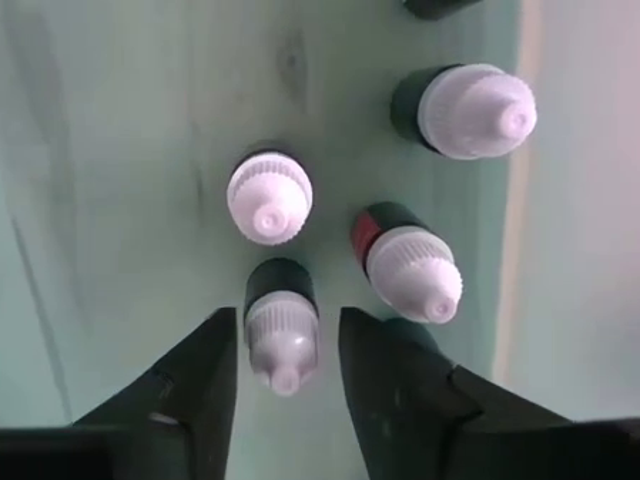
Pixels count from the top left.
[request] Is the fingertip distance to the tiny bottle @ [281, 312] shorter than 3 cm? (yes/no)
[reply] yes
